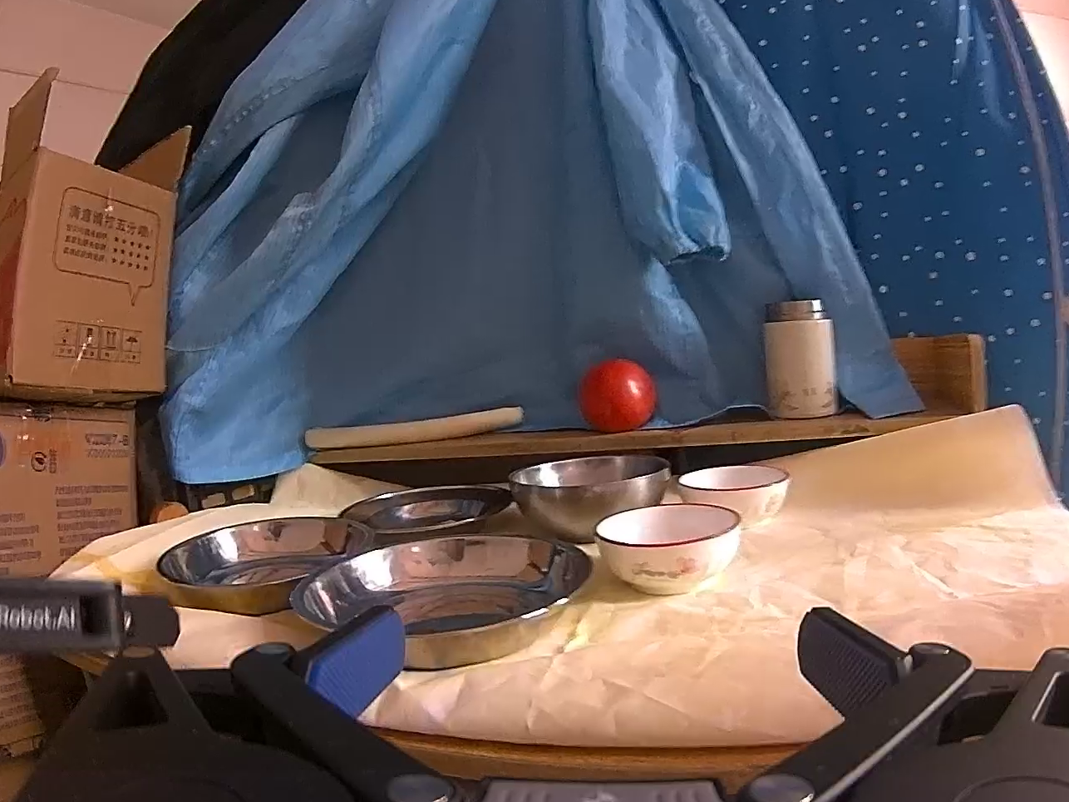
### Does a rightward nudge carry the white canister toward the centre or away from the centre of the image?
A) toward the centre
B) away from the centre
B

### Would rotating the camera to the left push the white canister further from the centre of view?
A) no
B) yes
B

